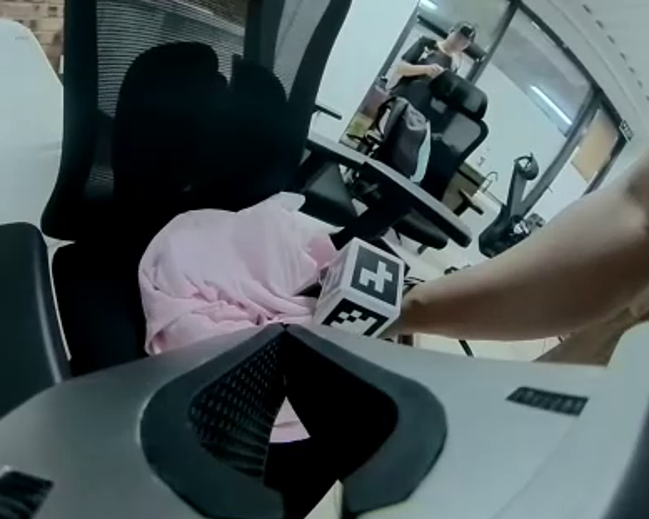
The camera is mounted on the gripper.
camera to the black office chair located at [196, 134] longer than camera to pixel [112, 94]?
Yes.
depth from camera for pixel [519, 226]
164.4 cm.
Give an estimate of the distance between pixel [451, 65] and the black office chair located at [196, 134].
217.6 cm.
What's the distance from my viewpoint to pixel [115, 57]?
15.8 cm.
From where the camera stands, is pixel [451, 65] or pixel [206, 309] closer?
Pixel [206, 309].
Does pixel [439, 82] appear deeper in the image than pixel [387, 49]?
No.
Q: distance between pixel [206, 309] and pixel [439, 82]?
153.0 cm.
Next, the distance between pixel [387, 49] and pixel [112, 94].
259.8 cm.
